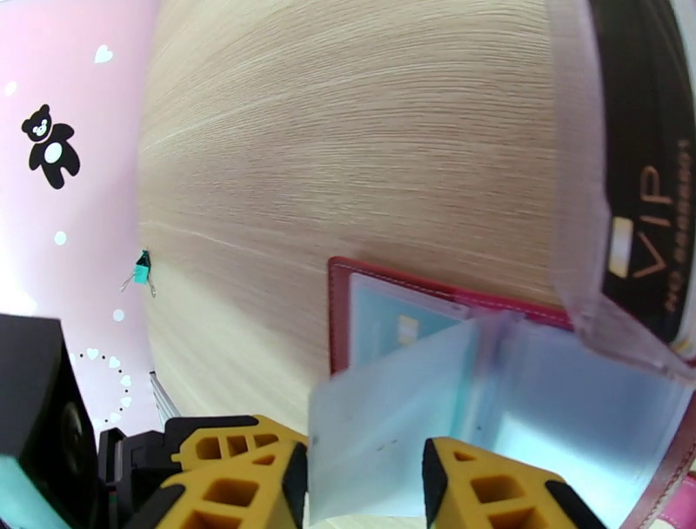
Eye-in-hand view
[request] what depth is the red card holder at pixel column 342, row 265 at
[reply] 16.1 cm
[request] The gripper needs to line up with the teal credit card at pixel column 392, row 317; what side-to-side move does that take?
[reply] right: 1.1 cm
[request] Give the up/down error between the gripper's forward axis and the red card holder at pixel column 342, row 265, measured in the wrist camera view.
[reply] up: 1.4 cm
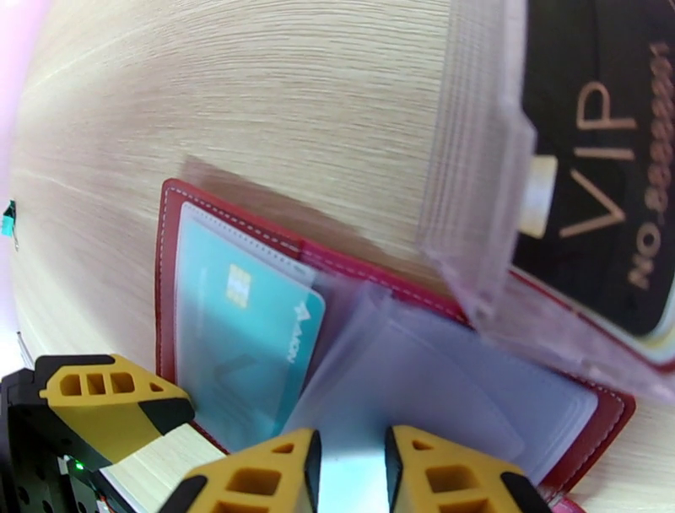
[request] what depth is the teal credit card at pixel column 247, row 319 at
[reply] 10.1 cm
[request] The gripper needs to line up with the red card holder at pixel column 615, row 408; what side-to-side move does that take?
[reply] right: 6.8 cm
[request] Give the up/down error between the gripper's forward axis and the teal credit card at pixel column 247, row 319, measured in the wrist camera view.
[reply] up: 2.4 cm
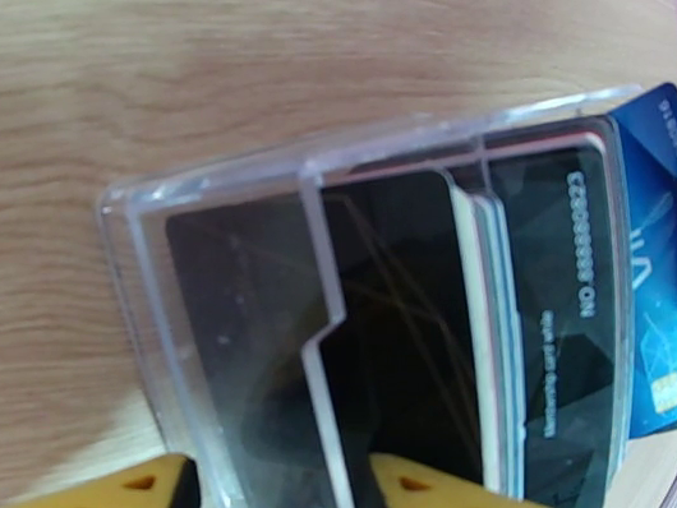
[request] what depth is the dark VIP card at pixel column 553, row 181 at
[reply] 8.3 cm
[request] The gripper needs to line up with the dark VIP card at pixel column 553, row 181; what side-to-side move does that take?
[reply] right: 4.7 cm
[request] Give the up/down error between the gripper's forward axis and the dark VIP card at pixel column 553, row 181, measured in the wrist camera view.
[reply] up: 5.1 cm
